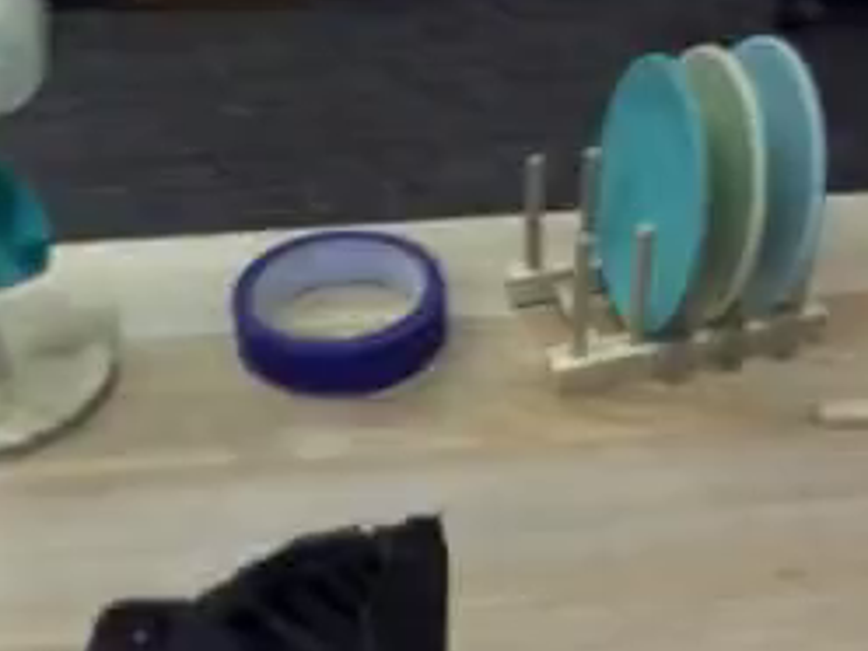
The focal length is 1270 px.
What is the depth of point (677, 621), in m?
0.454
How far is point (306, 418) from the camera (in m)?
0.547
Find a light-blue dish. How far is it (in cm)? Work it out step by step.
Location: (778, 71)
Edges: (776, 39), (787, 298)
Apparent span = sqrt((787 - 776)^2 + (298 - 39)^2) = 259 px
Actual span ≈ 10.5 cm
Depth = focal length * actual span / apparent span = 1270 * 10.5 / 259 = 51.5 cm
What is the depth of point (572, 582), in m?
0.471
